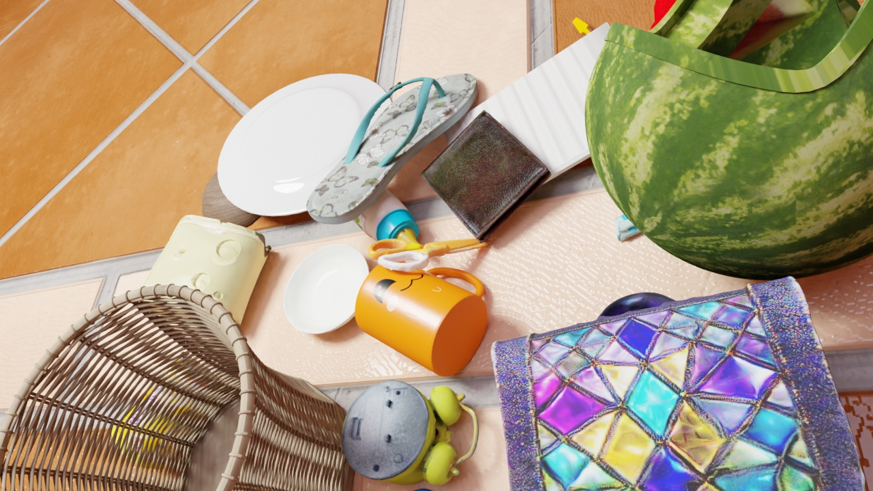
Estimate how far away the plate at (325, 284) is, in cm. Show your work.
Opposite edges: (325, 246), (325, 333)
True size parallel to the image plane ≈ 9.3 cm
Apparent size = 333 - 246 = 87 px
Focal length ≈ 630 px
Depth = focal length · true size / apparent size = 630 · 9.3 / 87 = 67.3 cm
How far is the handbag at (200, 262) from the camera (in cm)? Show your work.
Opposite edges: (164, 246), (256, 283)
True size parallel to the image plane ≈ 11.4 cm
Apparent size = √((256 - 164)² + (283 - 246)²) = 99 px
Depth = focal length · true size / apparent size = 630 · 11.4 / 99 = 72.5 cm
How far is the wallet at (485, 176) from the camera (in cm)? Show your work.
Opposite edges: (518, 140), (450, 209)
True size parallel to the image plane ≈ 9.9 cm
Apparent size = √((518 - 450)² + (209 - 140)²) = 97 px
Depth = focal length · true size / apparent size = 630 · 9.9 / 97 = 64.3 cm
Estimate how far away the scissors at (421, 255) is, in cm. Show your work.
Opposite edges: (368, 246), (486, 245)
True size parallel to the image plane ≈ 11.3 cm
Apparent size = √((486 - 368)² + (246 - 245)²) = 118 px
Depth = focal length · true size / apparent size = 630 · 11.3 / 118 = 60.3 cm
